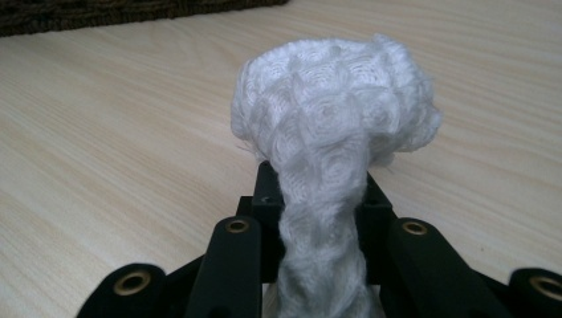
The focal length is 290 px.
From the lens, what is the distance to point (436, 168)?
15.7 centimetres

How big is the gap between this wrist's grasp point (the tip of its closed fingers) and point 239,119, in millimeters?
36

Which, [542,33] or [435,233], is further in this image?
[542,33]

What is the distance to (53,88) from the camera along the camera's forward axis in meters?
0.195

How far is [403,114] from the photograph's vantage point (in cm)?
7.1

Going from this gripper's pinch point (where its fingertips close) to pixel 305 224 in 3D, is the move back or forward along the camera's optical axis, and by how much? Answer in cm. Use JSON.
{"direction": "back", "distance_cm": 4.1}

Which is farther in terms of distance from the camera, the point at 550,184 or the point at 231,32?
the point at 231,32

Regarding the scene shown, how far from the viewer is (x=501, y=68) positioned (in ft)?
0.634

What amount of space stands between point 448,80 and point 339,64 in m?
0.152

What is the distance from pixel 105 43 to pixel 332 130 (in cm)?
22.2

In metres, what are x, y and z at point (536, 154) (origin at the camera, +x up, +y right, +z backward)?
(0.002, 0.143, -0.160)

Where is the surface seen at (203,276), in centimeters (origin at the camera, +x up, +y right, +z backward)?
(-2.3, -1.5, -5.5)

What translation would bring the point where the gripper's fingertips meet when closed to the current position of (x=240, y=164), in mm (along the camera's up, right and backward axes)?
(3, -31, -49)

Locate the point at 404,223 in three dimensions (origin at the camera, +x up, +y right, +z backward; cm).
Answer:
(-1.6, 3.1, -7.2)

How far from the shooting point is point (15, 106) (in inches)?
7.39

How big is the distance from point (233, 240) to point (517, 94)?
0.680ft

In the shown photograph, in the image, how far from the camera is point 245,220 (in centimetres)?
7.4

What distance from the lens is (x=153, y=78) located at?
0.645ft

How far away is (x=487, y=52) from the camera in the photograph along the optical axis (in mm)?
201

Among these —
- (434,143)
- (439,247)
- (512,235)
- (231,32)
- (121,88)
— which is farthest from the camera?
(231,32)

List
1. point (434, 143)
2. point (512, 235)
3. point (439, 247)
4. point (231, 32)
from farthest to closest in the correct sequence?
1. point (231, 32)
2. point (434, 143)
3. point (512, 235)
4. point (439, 247)

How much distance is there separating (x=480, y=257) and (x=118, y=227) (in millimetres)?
176

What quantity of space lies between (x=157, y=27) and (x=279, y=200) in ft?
0.684

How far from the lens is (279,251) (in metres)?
0.078

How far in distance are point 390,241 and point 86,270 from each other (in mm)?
140

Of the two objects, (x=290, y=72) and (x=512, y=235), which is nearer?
(x=290, y=72)

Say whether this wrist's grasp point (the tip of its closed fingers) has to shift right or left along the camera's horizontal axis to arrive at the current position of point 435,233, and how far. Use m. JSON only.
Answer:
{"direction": "right", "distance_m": 0.028}
